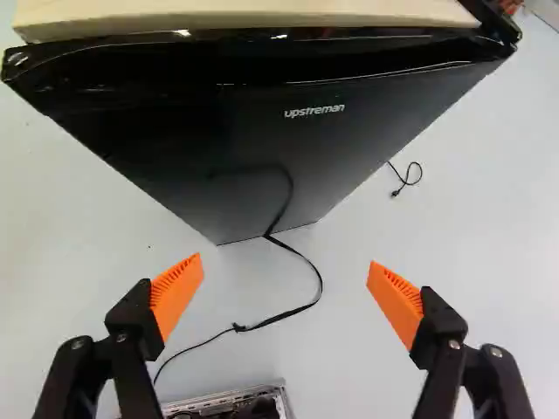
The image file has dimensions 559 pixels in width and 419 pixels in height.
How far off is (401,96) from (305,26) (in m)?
0.145

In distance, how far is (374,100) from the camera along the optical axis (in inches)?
9.89

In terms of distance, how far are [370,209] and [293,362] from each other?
0.777m

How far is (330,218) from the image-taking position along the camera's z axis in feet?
3.372

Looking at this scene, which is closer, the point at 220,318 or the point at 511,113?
the point at 220,318

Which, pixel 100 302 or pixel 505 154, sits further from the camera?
pixel 505 154

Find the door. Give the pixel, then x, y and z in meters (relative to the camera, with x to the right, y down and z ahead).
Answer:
(245,131), at (-0.049, -0.105, 0.246)

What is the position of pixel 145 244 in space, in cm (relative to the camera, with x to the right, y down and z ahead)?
(-57.5, 10.0, 84.1)

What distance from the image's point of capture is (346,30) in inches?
7.69

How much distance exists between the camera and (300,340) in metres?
0.856

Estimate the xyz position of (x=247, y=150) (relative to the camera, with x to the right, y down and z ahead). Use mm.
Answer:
(-54, -94, 283)

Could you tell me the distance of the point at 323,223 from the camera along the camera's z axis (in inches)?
39.91

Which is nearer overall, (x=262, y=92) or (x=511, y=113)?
(x=262, y=92)

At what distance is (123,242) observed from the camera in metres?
0.829

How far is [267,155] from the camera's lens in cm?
30.8

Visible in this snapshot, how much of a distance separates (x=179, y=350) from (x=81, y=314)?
14.74 inches

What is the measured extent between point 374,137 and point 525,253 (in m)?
1.464

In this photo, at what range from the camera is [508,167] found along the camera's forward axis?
4.208 ft
